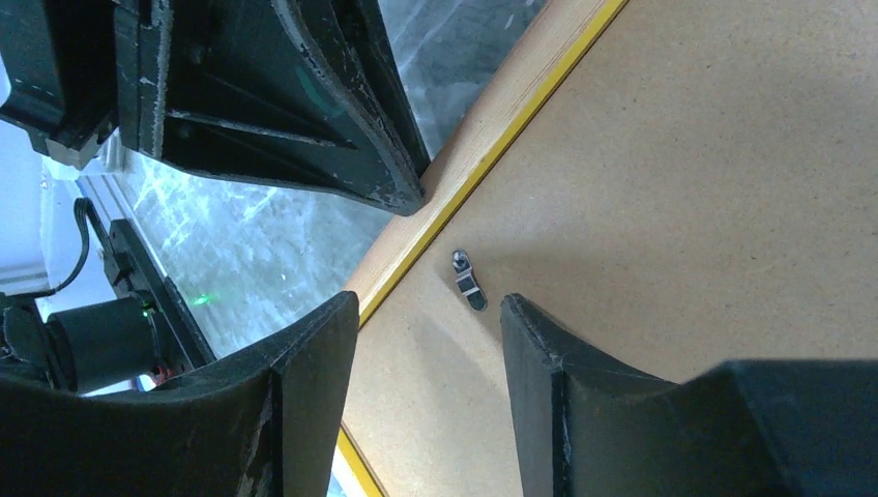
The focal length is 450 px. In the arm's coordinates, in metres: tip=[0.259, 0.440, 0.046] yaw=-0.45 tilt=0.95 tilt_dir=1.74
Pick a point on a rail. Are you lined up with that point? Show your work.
Rail: pixel (487, 135)
Spot straight below the gripper: (463, 292)
Error right in the picture ≈ 0.015 m
Error up in the picture ≈ 0.055 m
Picture right, in the arm's axes = (cos(yaw), sin(yaw)) = (cos(-0.45), sin(-0.45)) = (0.900, -0.435)
Picture up, in the arm's axes = (-sin(yaw), cos(yaw)) = (0.435, 0.900)
Move = error right · picture right + error up · picture up = 0.015 · (0.900, -0.435) + 0.055 · (0.435, 0.900) = (0.037, 0.043) m
Goal = tip + move = (0.259, 0.440) + (0.037, 0.043) = (0.296, 0.483) m
Distance to move = √(0.037² + 0.043²) = 0.057 m
Lined up (within 0.02 m)? 0.057 ≥ 0.02, so no
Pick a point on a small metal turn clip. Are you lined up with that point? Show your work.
Small metal turn clip: pixel (468, 280)
Spot straight below the gripper: (463, 292)
Error right in the picture ≈ 0.003 m
Error up in the picture ≈ 0.006 m
Picture right, in the arm's axes = (cos(yaw), sin(yaw)) = (cos(-0.45), sin(-0.45)) = (0.900, -0.435)
Picture up, in the arm's axes = (-sin(yaw), cos(yaw)) = (0.435, 0.900)
Move = error right · picture right + error up · picture up = 0.003 · (0.900, -0.435) + 0.006 · (0.435, 0.900) = (0.005, 0.004) m
Goal = tip + move = (0.259, 0.440) + (0.005, 0.004) = (0.264, 0.444) m
Distance to move = √(0.005² + 0.004²) = 0.006 m
Lined up (within 0.02 m)? 0.006 < 0.02, so yes
